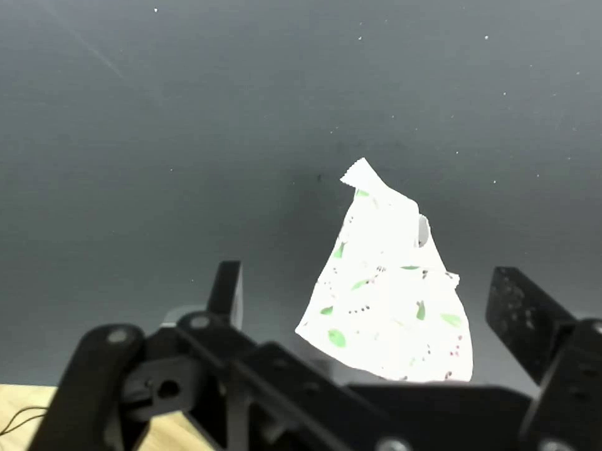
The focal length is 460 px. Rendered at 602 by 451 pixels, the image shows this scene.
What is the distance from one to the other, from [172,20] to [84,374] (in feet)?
1.416

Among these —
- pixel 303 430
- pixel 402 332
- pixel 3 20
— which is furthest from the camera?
pixel 3 20

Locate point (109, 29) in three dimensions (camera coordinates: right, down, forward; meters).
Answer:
(-0.190, -0.195, 0.450)

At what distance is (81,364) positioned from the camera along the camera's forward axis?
0.311 feet

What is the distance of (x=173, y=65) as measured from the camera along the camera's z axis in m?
0.465

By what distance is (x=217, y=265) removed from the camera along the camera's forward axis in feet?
1.864

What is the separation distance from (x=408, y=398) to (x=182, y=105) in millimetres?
446

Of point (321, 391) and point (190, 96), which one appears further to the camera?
point (190, 96)

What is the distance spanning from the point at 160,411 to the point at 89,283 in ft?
1.729

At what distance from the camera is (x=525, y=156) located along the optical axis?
50.6cm

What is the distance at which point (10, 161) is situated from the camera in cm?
50.9

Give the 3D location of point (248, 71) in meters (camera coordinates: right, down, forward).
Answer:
(-0.054, -0.157, 0.468)

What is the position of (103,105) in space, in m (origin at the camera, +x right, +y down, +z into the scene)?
(-0.210, -0.128, 0.482)

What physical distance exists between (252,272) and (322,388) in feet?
1.615

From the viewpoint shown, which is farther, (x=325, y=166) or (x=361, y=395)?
(x=325, y=166)

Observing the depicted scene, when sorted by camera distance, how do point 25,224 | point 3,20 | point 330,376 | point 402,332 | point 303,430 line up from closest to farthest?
point 303,430
point 402,332
point 3,20
point 25,224
point 330,376

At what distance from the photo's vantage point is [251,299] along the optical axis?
23.26 inches

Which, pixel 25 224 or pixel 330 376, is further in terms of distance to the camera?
pixel 330 376

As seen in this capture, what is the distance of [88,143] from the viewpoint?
500 mm

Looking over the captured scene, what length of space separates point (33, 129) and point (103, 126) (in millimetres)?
79

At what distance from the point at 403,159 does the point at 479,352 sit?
301mm

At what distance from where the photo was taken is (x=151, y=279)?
577 mm

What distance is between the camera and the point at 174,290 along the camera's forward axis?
1.917 feet
